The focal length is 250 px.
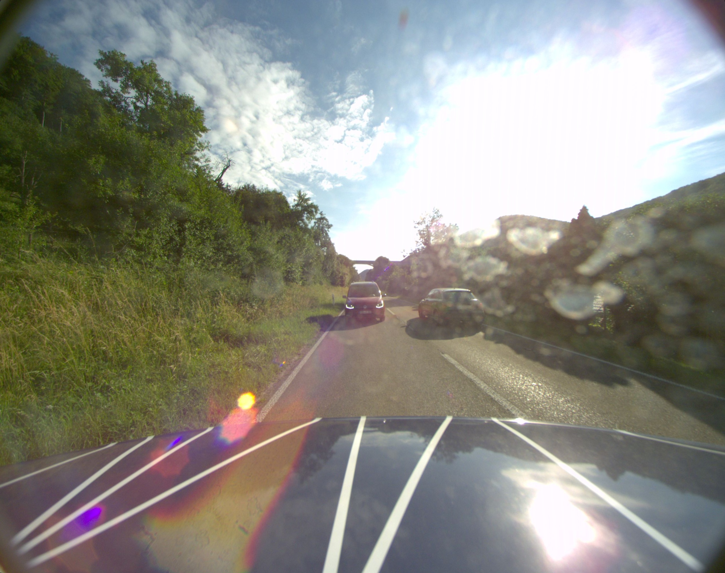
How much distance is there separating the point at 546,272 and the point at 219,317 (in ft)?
42.1

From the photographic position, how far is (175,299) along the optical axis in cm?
688

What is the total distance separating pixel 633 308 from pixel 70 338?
44.2ft

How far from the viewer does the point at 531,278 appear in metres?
12.0

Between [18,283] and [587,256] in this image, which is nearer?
[18,283]

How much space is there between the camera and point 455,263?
23.3 m

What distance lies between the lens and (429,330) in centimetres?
943

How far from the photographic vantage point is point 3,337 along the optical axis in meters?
3.22

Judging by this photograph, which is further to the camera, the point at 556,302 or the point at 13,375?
the point at 556,302

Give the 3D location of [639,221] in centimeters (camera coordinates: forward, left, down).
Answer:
(768, -833, -205)

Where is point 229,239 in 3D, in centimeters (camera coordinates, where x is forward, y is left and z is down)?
(1103, 584, -213)

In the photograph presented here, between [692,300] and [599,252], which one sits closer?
[692,300]

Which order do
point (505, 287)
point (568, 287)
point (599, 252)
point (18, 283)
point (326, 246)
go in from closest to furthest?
point (18, 283)
point (599, 252)
point (568, 287)
point (505, 287)
point (326, 246)

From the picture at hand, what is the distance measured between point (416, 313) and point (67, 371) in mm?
13594

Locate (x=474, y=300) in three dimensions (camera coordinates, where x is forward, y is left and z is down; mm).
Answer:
(7667, -3338, 341)

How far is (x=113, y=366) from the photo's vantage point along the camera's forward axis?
12.1ft

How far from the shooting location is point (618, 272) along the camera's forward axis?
8.74m

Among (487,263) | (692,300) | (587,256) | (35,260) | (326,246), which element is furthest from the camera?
(326,246)

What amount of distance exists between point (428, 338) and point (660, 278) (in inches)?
255

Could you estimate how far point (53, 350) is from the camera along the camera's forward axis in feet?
11.1

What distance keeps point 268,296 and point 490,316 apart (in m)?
8.45

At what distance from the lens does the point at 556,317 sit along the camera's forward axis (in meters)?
11.4

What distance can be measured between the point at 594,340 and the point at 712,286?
10.9 feet
